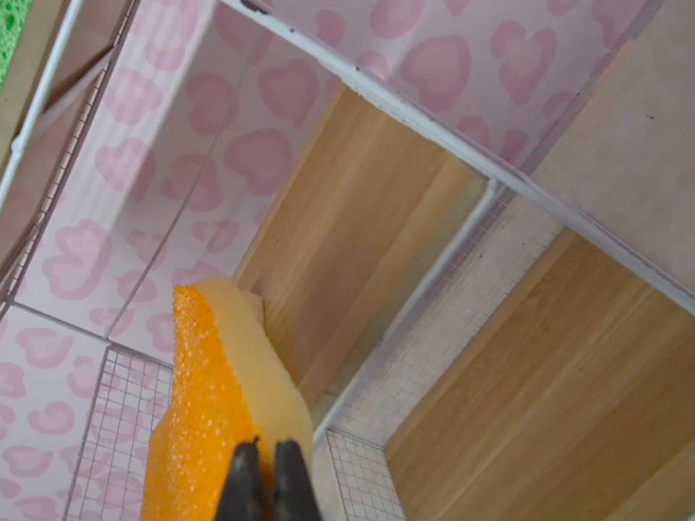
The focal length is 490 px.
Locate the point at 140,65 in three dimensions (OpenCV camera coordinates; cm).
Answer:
(-19.6, -17.2, 41.9)

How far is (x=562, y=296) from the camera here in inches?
17.47

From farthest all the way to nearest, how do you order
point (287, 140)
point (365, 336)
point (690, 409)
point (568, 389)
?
point (287, 140)
point (568, 389)
point (690, 409)
point (365, 336)

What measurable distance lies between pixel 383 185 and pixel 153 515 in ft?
0.776

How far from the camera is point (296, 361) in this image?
261 millimetres

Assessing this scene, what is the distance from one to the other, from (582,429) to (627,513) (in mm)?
52

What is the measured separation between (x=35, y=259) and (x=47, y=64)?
439 millimetres

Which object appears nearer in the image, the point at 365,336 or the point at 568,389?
the point at 365,336

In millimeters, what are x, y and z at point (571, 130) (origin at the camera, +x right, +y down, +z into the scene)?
(212, -121, 507)

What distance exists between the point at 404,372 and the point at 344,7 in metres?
0.369

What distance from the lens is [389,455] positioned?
545 millimetres

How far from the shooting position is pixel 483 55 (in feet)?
1.627

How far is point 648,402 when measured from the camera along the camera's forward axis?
37.0 cm

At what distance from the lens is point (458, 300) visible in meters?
0.553

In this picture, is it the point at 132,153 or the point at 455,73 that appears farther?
the point at 455,73

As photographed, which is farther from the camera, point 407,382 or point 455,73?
point 407,382

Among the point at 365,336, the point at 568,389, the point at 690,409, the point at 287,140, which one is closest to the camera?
the point at 365,336

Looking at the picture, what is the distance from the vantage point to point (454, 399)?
19.69 inches

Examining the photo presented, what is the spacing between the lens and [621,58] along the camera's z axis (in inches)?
19.20

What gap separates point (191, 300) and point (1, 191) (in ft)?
0.248

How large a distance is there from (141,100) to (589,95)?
0.436 meters

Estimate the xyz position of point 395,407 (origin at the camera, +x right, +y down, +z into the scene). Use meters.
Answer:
(0.045, 0.144, 0.566)

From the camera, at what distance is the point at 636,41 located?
0.482 meters
